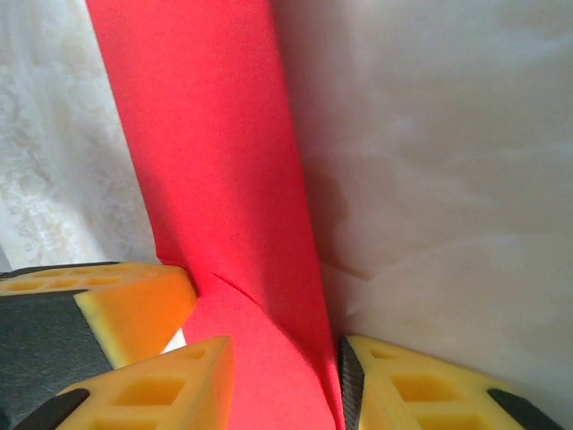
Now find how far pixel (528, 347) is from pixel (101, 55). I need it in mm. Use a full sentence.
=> Taking depth into account, pixel (101, 55) and pixel (528, 347) are 147mm apart.
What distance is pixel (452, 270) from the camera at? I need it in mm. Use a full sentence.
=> From the lens, pixel (452, 270) is about 67mm away.
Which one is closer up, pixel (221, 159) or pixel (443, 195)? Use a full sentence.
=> Between pixel (221, 159) and pixel (443, 195), the one more in the foreground is pixel (443, 195).
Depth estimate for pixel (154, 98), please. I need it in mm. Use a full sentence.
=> The image puts pixel (154, 98) at a depth of 109mm.
